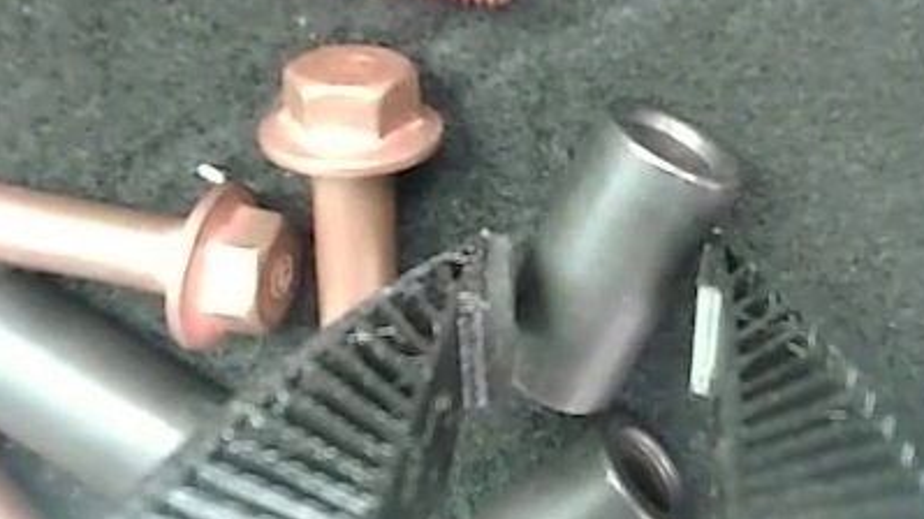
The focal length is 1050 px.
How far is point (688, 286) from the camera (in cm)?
14.9
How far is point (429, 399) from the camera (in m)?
0.108
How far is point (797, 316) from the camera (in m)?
0.113
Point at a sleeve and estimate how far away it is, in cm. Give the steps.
Position in the image: (617, 239)
Edge pixels: (525, 394), (687, 124)
Span in pixels = √((687 - 525)² + (394 - 124)²) = 315 px
Real span ≈ 4.2 cm
Distance = focal length × real span / span in pixels = 1050 × 4.2 / 315 = 14.0 cm
